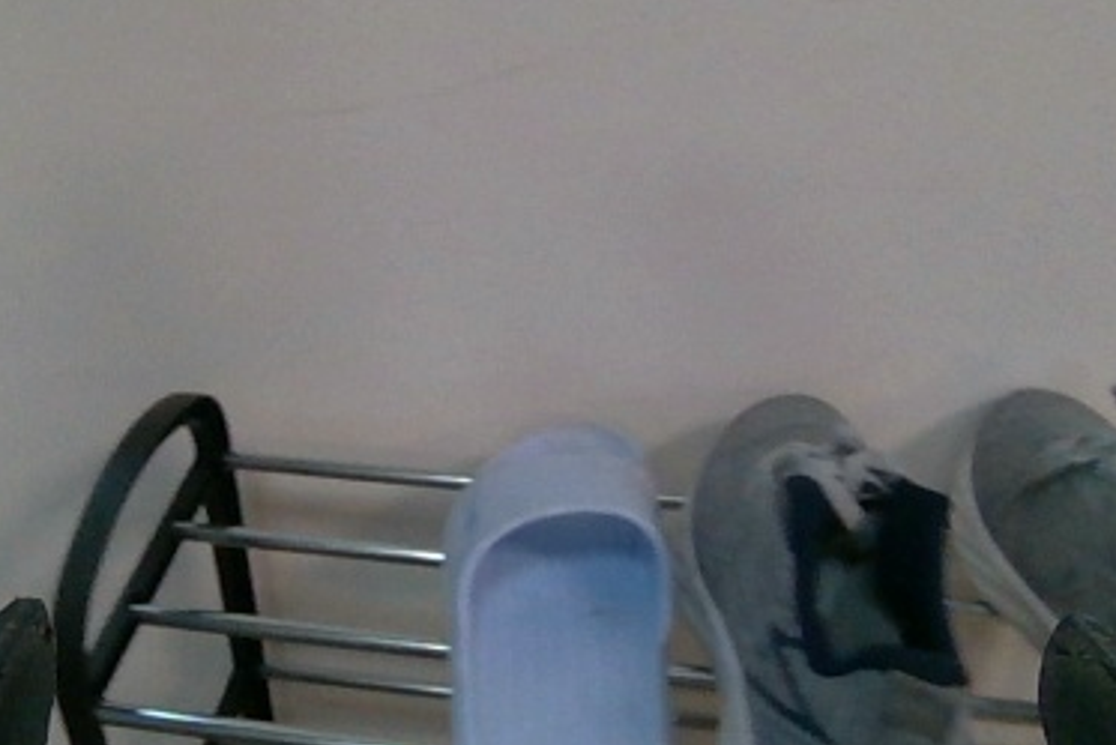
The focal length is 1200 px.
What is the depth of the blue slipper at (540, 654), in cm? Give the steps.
True size ≈ 9.1 cm
Opposite edges: (451, 659), (669, 649)
Size in the image = √((669 − 451)² + (659 − 649)²) = 218 px
Distance = focal length × true size ÷ size in the image = 1200 × 9.1 ÷ 218 = 50.1 cm
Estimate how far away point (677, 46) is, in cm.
53.4
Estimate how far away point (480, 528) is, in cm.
54.0
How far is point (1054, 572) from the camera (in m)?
0.467
